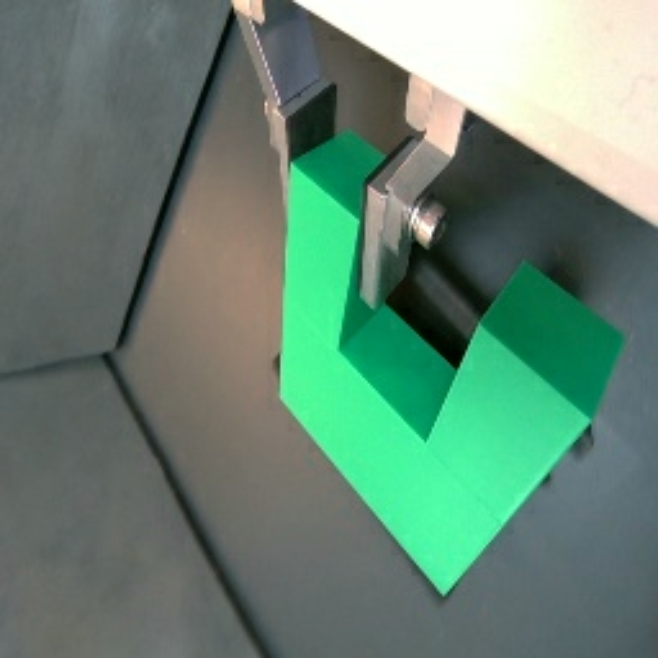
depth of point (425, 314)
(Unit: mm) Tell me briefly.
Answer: The z-distance from the camera to point (425, 314) is 207 millimetres.
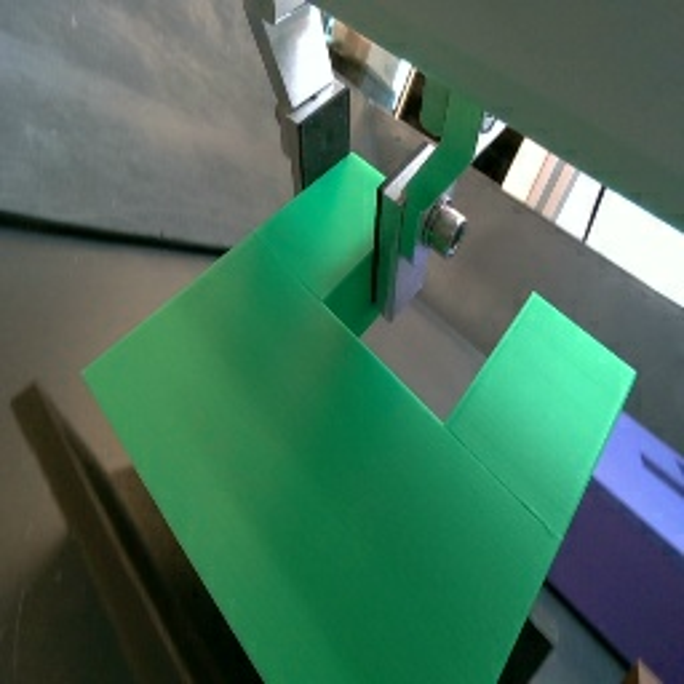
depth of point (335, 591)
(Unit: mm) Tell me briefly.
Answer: The z-distance from the camera to point (335, 591) is 83 millimetres.
